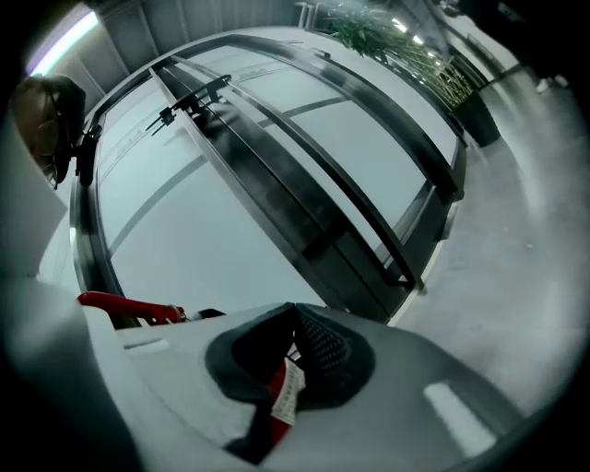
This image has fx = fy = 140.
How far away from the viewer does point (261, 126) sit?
44.4 cm
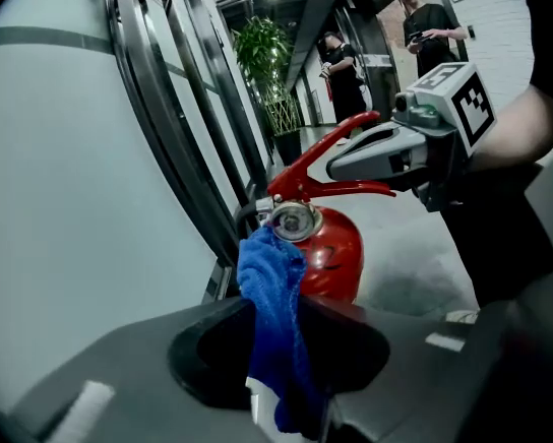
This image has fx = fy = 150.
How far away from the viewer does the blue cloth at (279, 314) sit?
8.4 cm
